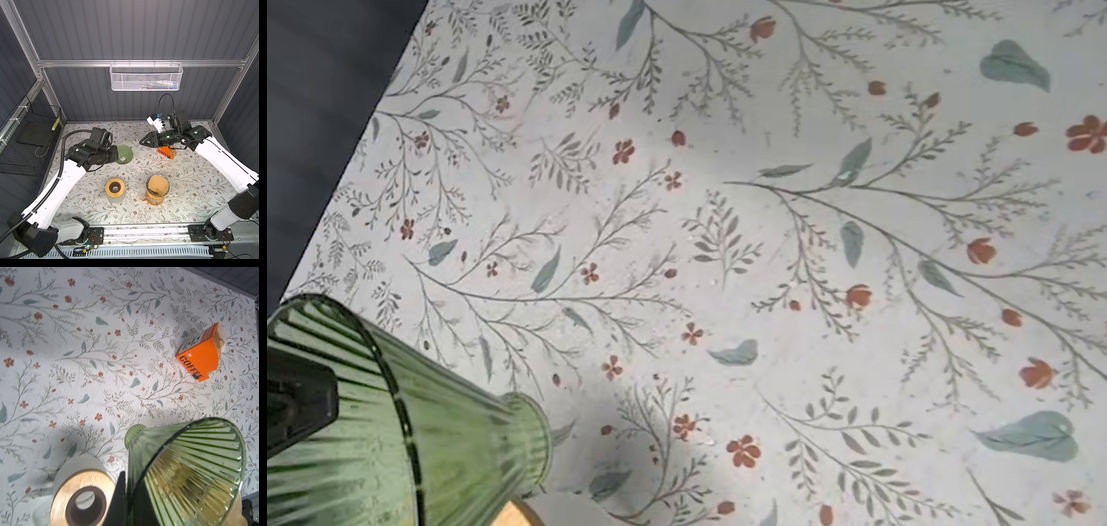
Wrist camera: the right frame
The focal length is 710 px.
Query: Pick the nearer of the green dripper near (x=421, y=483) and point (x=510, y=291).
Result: green dripper near (x=421, y=483)
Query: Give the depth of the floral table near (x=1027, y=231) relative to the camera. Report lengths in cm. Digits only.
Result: 37.6
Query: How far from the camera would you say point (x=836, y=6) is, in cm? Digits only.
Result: 44.7
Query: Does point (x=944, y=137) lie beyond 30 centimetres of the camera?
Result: Yes
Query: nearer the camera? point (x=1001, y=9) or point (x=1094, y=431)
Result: point (x=1094, y=431)
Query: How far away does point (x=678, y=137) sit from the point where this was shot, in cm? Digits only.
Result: 47.0
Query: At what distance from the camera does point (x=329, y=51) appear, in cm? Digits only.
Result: 61.1
